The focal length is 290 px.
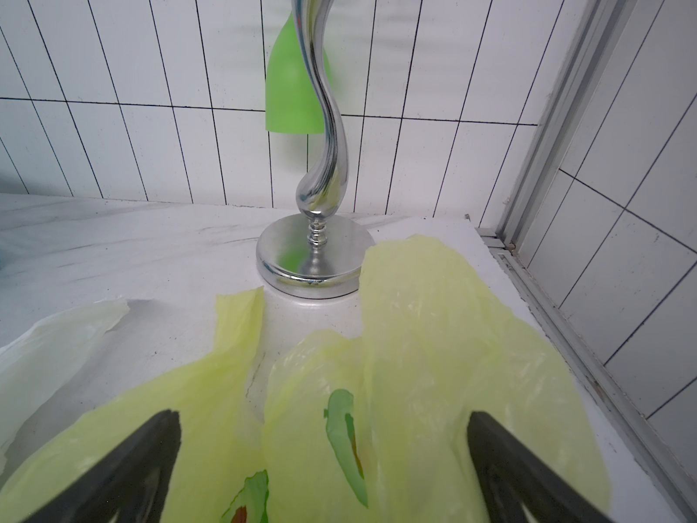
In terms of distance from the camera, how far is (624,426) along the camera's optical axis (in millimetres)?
278

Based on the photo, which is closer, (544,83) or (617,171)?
(617,171)

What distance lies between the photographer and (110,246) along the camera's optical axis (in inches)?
13.85

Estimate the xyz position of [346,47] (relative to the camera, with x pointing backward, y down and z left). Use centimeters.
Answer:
(-35.4, -24.0, 0.4)

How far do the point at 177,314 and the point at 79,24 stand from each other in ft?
1.240

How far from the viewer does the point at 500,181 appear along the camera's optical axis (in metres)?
0.445

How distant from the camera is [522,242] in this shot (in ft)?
1.470

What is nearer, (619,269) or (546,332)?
(619,269)

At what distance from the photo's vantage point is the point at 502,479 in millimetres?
79

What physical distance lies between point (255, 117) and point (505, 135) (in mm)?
341

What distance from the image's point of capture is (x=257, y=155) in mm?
425

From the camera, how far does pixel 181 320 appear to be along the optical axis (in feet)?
0.879

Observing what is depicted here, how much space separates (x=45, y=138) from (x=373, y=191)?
1.665 feet

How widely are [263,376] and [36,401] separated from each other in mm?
155

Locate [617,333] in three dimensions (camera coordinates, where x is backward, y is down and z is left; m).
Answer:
(-0.310, 0.065, -0.260)

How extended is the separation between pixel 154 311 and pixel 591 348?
0.456m

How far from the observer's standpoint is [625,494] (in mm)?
201

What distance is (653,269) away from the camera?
0.280 meters

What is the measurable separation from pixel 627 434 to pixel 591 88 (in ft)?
1.063

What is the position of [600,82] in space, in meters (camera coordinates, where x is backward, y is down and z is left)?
(-0.337, -0.177, -0.266)

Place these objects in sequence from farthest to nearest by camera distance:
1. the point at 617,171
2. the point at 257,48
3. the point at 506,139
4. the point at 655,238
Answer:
the point at 506,139 → the point at 257,48 → the point at 617,171 → the point at 655,238

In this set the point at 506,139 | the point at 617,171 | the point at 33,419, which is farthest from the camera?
the point at 506,139

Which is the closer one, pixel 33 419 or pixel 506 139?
pixel 33 419
